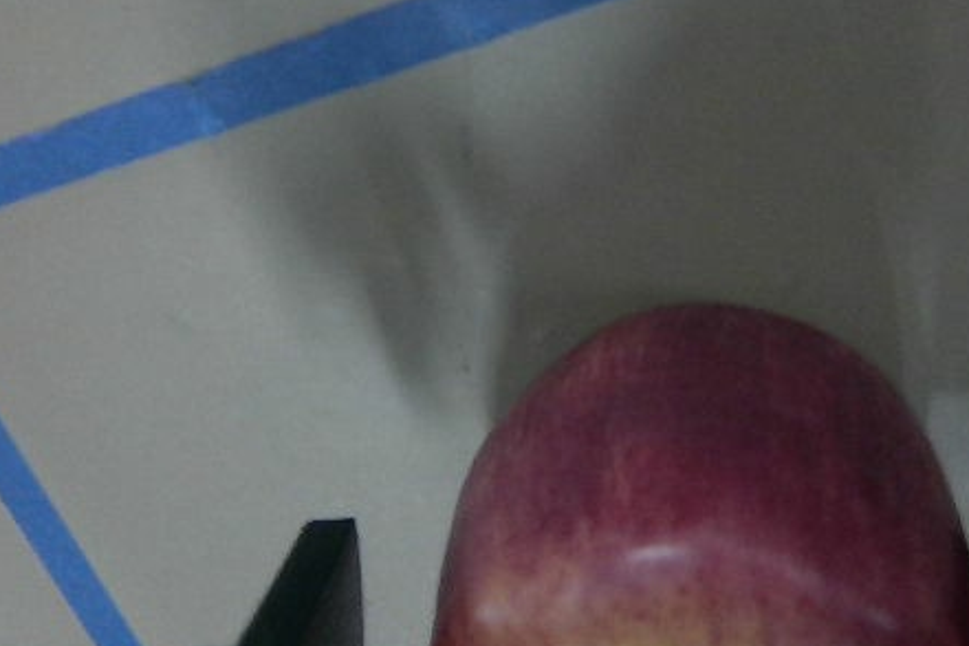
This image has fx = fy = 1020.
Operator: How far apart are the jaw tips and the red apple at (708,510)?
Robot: About 3.7 cm.
